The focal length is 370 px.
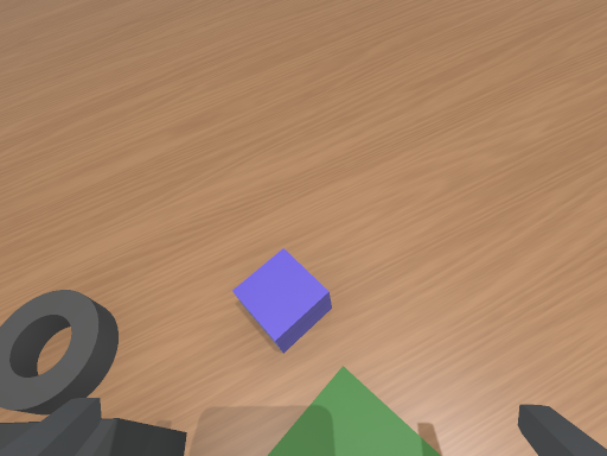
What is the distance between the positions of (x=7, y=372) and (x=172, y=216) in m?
0.118

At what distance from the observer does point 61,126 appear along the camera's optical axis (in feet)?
1.052

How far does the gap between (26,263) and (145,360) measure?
11.9 centimetres

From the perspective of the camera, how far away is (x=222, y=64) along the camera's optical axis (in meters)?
0.340

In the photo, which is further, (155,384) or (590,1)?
(590,1)

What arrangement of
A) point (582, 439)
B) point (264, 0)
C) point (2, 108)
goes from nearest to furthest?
point (582, 439) → point (2, 108) → point (264, 0)

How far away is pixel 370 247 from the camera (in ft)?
0.707

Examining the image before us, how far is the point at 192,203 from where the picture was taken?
25.2cm

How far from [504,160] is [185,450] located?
0.244 metres

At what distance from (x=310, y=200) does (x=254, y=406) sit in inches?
4.93

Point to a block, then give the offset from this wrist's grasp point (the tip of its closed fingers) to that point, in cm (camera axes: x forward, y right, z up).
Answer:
[283, 299], offset (8.8, -1.1, 1.1)

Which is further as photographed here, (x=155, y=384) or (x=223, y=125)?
(x=223, y=125)

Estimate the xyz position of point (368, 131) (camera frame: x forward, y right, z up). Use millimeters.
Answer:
(268, 47, 70)

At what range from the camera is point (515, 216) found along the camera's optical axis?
0.702 feet

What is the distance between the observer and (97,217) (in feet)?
0.842

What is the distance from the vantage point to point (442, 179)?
0.235 m

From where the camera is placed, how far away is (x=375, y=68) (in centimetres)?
30.7

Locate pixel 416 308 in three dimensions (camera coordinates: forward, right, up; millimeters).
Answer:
(192, 59, -42)
